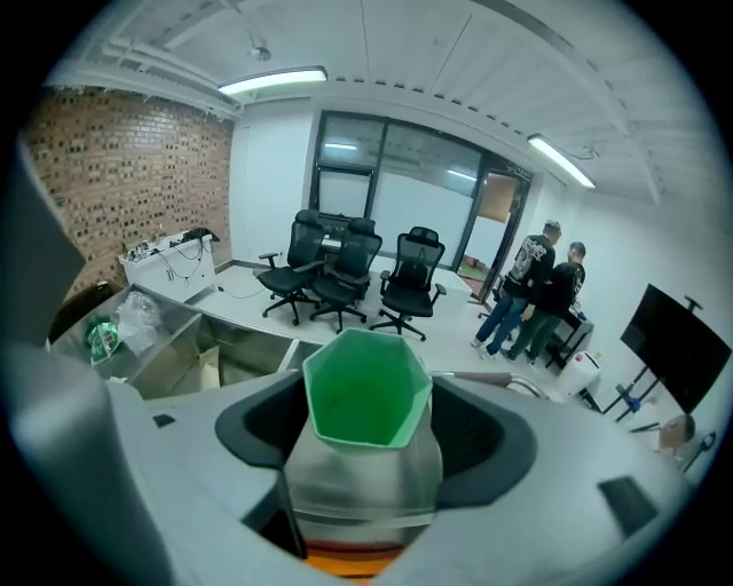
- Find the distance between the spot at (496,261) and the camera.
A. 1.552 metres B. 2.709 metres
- B
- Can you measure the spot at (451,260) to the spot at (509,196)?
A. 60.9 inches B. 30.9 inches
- A
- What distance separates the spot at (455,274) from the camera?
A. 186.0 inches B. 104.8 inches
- B
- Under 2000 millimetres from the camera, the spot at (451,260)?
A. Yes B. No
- B
